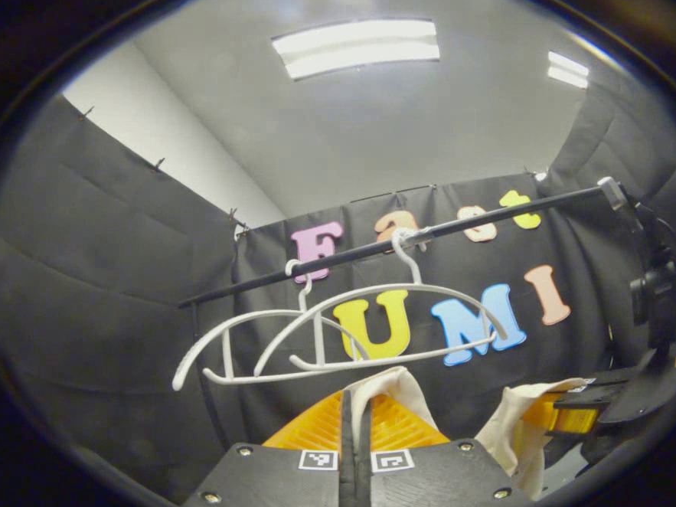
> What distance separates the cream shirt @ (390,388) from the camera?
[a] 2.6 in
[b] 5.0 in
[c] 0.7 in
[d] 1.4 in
[b] 5.0 in
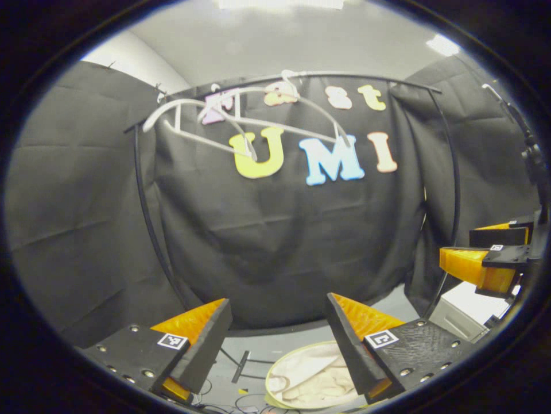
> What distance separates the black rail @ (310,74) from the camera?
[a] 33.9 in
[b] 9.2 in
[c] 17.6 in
[a] 33.9 in
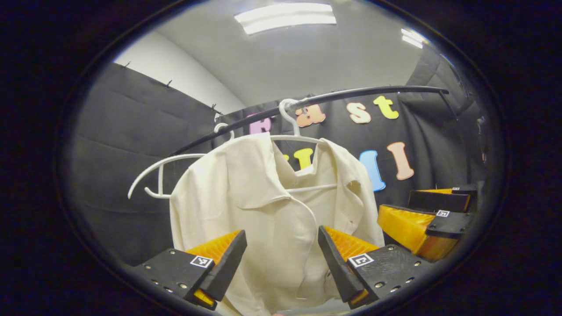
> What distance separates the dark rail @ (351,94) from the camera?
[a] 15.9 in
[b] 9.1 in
[b] 9.1 in
